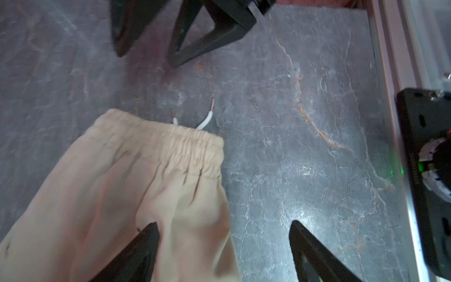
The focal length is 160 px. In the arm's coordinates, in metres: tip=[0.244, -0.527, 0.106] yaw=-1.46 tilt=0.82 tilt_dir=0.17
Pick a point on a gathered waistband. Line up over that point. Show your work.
Gathered waistband: at (171, 136)
Going straight down, the gripper lands at: (226, 220)
Error right in the image ~ -0.058 m
Error up in the image ~ 0.077 m
Image right, in the arm's axes = (cos(yaw), sin(yaw)) = (cos(-1.46), sin(-1.46)) = (0.111, -0.994)
Image up, in the arm's axes = (-sin(yaw), cos(yaw)) = (0.994, 0.111)
Move = error right * image right + error up * image up = -0.058 * (0.111, -0.994) + 0.077 * (0.994, 0.111) = (0.070, 0.066) m
Target = tip + move = (0.244, -0.527) + (0.070, 0.066) = (0.314, -0.461) m
Length of the move = sqrt(0.070**2 + 0.066**2) = 0.096 m
Lined up before moving (within 0.02 m)? 0.096 >= 0.02, so no
